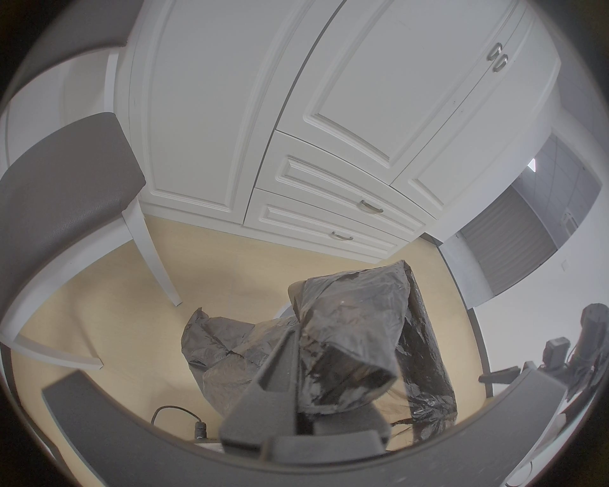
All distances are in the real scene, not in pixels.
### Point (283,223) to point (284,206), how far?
8.2 cm

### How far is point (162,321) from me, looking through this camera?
36.0 cm

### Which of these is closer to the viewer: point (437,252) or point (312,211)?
Point (312,211)

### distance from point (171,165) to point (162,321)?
45.6 cm

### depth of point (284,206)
54.4 cm

